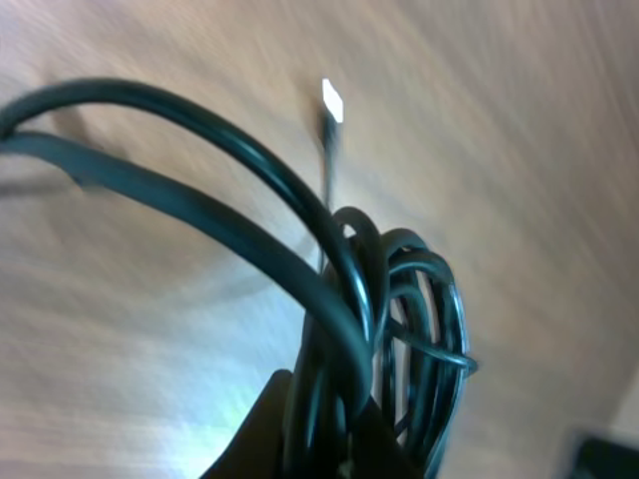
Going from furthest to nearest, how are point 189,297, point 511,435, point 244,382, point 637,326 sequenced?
point 637,326
point 511,435
point 244,382
point 189,297

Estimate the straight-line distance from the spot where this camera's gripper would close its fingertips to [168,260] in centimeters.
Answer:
15.0

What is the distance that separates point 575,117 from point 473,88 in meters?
0.147

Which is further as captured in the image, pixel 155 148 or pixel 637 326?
pixel 637 326

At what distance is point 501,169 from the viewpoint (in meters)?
0.351

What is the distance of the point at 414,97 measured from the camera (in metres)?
0.283

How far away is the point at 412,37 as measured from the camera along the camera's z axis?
269 mm

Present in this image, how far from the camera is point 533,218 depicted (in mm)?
394

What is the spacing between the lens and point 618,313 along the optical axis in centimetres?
56.2

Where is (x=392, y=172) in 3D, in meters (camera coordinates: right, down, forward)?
(0.048, -0.045, 0.289)

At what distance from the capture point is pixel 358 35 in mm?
248

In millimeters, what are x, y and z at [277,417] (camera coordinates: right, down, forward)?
(-7, 30, 72)

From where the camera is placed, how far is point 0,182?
6.93 inches

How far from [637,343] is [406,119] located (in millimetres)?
583

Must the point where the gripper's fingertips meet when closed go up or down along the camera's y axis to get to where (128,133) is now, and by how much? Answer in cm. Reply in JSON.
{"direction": "up", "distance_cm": 8.3}

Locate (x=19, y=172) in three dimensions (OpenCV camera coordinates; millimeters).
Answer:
(-126, -28, 178)

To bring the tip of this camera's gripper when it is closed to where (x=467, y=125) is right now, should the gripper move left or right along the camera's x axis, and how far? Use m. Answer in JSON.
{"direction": "right", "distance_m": 0.110}

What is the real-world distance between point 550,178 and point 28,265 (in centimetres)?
40.3

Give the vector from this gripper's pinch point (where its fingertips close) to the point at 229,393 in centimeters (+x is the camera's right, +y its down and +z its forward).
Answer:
(-5.4, 6.0, 16.9)

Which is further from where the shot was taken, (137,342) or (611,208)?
(611,208)

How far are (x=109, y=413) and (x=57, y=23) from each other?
18.8 cm

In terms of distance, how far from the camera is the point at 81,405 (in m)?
0.217

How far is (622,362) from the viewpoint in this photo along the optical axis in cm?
61.4

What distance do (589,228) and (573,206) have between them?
4.9cm

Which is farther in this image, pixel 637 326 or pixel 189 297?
pixel 637 326

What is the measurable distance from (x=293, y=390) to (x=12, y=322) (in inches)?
7.03

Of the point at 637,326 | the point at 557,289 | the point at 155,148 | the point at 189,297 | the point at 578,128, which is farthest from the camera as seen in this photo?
the point at 637,326
